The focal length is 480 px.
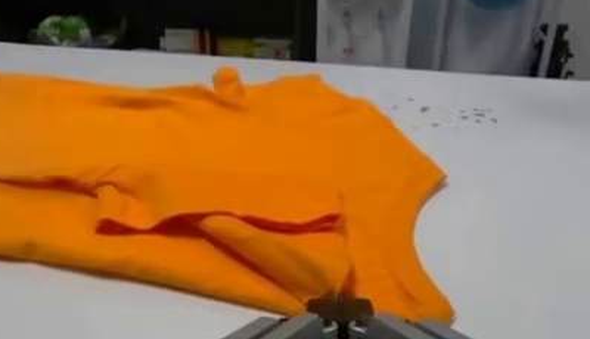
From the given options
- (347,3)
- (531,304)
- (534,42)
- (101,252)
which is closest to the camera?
(531,304)

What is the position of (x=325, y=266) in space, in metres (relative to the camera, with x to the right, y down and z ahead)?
(0.016, 0.050, 0.247)

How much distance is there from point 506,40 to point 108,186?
182.6 centimetres

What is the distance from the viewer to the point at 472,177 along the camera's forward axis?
362 millimetres

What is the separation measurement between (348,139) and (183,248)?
19.2cm

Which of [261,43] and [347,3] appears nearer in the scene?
[347,3]

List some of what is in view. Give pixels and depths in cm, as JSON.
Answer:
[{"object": "T-shirt", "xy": [133, 152], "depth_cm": 39.7}]

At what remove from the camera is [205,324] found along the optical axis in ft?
0.75

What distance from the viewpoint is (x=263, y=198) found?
309 millimetres

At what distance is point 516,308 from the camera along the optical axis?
23.6cm

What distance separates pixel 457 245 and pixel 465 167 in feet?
0.36

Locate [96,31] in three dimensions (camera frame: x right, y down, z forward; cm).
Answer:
(-82.3, -57.0, 205.5)

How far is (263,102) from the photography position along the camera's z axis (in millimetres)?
499

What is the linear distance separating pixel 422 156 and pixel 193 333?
0.23 m

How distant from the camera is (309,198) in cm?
30.9

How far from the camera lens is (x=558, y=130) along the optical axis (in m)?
0.45

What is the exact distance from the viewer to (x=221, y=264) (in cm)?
26.2

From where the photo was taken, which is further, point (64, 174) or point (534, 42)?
point (534, 42)
